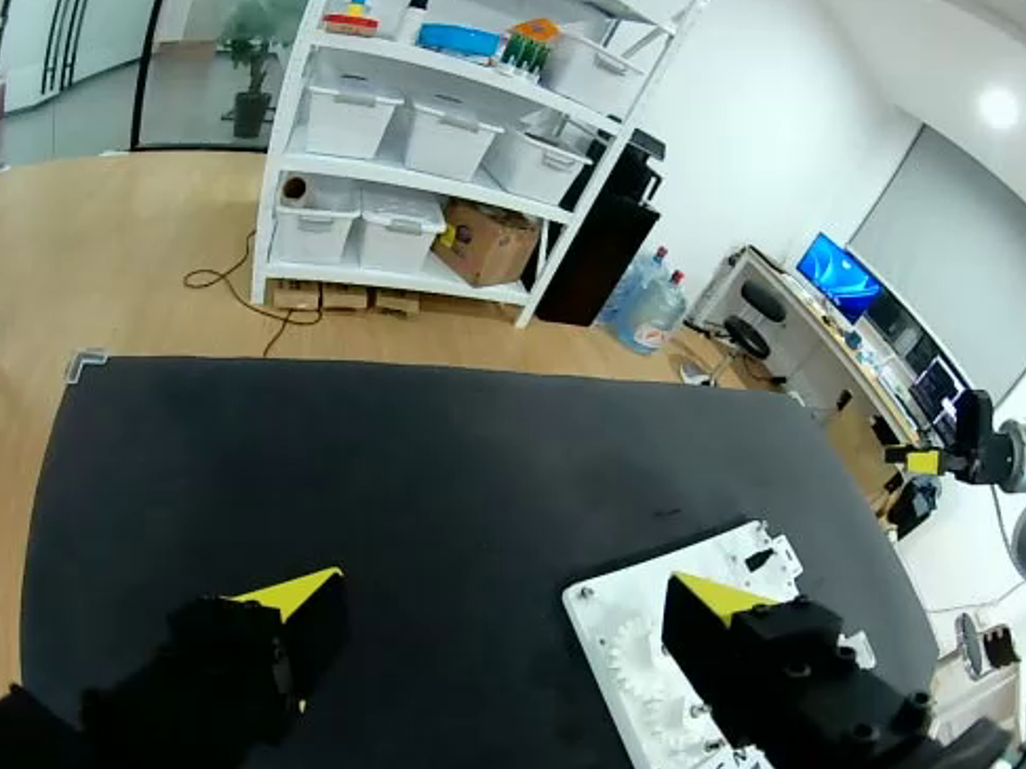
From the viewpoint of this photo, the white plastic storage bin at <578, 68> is 1075 millimeters away.
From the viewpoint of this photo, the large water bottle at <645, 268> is 1969 millimeters away.
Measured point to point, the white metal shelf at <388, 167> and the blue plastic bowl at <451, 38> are 460 millimeters apart.
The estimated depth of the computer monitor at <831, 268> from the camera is 2189 millimeters.
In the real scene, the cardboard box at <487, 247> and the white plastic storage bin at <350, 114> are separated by 691 millimeters, point to point.
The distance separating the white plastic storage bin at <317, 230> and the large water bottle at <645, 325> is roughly 1465 millimeters.
